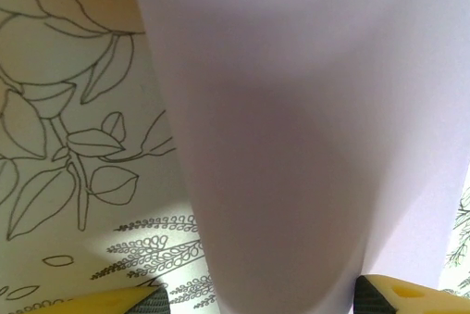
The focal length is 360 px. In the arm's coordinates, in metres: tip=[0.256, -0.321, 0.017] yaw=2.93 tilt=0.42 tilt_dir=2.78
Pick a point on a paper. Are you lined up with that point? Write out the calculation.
Paper: pixel (320, 122)
Where the gripper would land: (250, 282)
Error right in the picture: about 0.016 m
Error up in the picture: about 0.043 m
Picture right, in the arm's axes = (cos(yaw), sin(yaw)) = (cos(2.93), sin(2.93)) = (-0.978, 0.210)
Picture up, in the arm's axes = (-sin(yaw), cos(yaw)) = (-0.210, -0.978)
Move = error right * picture right + error up * picture up = 0.016 * (-0.978, 0.210) + 0.043 * (-0.210, -0.978) = (-0.025, -0.039) m
New position = tip + move = (0.256, -0.321) + (-0.025, -0.039) = (0.231, -0.360) m
Distance to move = sqrt((-0.025)^2 + (-0.039)^2) = 0.046 m
Lined up (within 0.02 m)? 0.046 >= 0.02, so no
